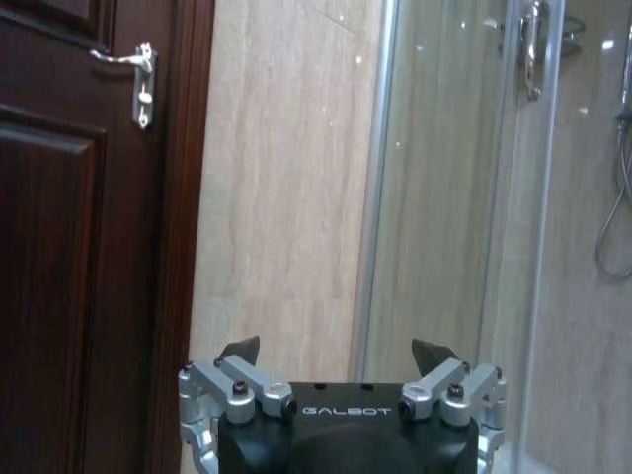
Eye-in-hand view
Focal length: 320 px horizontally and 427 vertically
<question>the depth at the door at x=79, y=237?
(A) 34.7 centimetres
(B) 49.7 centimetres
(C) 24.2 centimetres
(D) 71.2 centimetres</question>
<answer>(D)</answer>
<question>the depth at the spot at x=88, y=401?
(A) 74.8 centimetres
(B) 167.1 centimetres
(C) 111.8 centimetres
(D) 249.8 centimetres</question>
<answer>(A)</answer>
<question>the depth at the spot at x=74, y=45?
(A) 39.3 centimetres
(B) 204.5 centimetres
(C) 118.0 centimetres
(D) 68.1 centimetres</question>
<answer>(D)</answer>
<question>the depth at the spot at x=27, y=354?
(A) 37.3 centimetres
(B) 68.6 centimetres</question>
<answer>(B)</answer>
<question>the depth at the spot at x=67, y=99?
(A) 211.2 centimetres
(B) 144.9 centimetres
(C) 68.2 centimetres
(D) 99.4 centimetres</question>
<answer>(C)</answer>
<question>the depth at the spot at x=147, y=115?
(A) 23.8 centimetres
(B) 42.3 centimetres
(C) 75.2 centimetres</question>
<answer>(C)</answer>
